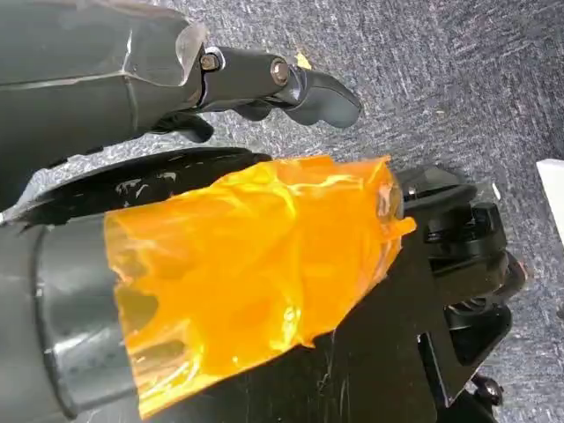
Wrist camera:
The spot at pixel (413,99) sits twenty-two inches from the camera.
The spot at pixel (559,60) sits nineteen inches from the camera.
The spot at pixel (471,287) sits seven inches from the camera.
